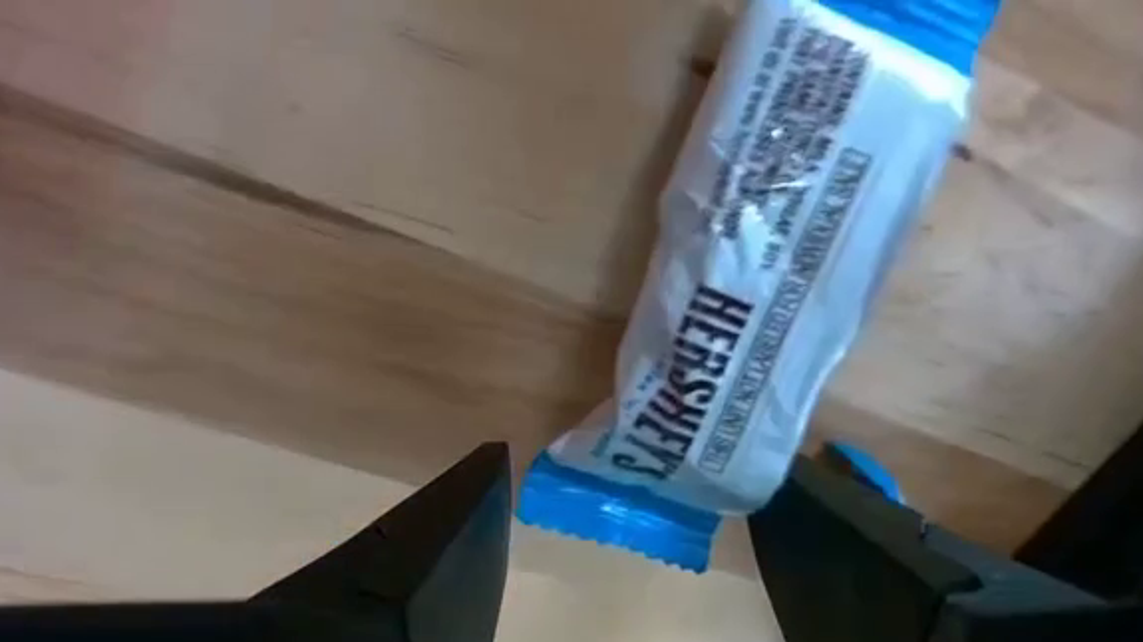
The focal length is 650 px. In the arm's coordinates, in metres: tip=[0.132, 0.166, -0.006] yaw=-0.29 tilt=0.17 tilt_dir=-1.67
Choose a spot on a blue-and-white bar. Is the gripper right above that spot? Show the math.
Blue-and-white bar: pixel (774, 259)
Where the gripper would land: (639, 467)
Error right in the image: about 0.013 m
Error up in the image: about 0.041 m
Image right, in the arm's axes = (cos(yaw), sin(yaw)) = (cos(-0.29), sin(-0.29)) = (0.958, -0.286)
Image up, in the arm's axes = (-sin(yaw), cos(yaw)) = (0.286, 0.958)
Move = error right * image right + error up * image up = 0.013 * (0.958, -0.286) + 0.041 * (0.286, 0.958) = (0.024, 0.036) m
Goal = tip + move = (0.132, 0.166) + (0.024, 0.036) = (0.156, 0.202) m
Distance to move = sqrt(0.024^2 + 0.036^2) = 0.043 m
Lined up (within 0.02 m)? 0.043 >= 0.02, so no
